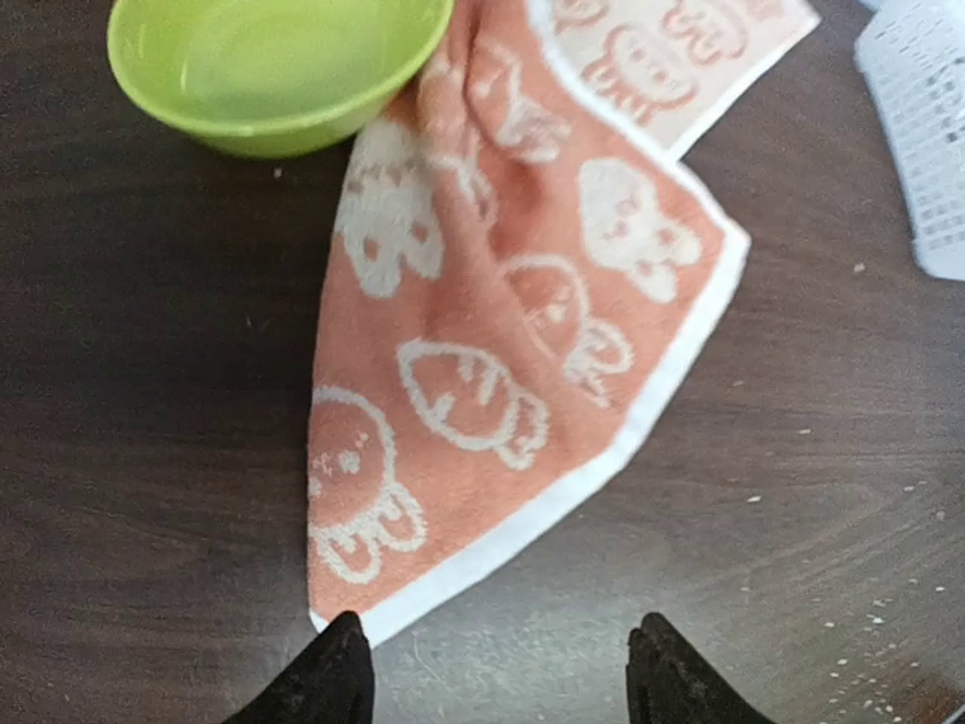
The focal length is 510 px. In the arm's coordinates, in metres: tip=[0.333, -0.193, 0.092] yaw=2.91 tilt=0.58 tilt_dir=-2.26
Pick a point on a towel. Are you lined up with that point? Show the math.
Towel: pixel (534, 272)
Going straight down, the gripper lands at: (437, 548)
Error right in the picture ≈ 0.032 m
Error up in the picture ≈ 0.097 m
Picture right, in the arm's axes = (cos(yaw), sin(yaw)) = (cos(2.91), sin(2.91)) = (-0.973, 0.230)
Picture up, in the arm's axes = (-sin(yaw), cos(yaw)) = (-0.230, -0.973)
Move = error right × picture right + error up × picture up = 0.032 × (-0.973, 0.230) + 0.097 × (-0.230, -0.973) = (-0.053, -0.087) m
Target = tip + move = (0.333, -0.193) + (-0.053, -0.087) = (0.280, -0.280) m
Length of the move = √((-0.053)² + (-0.087)²) = 0.102 m
Lined up (within 0.02 m)? 0.102 ≥ 0.02, so no
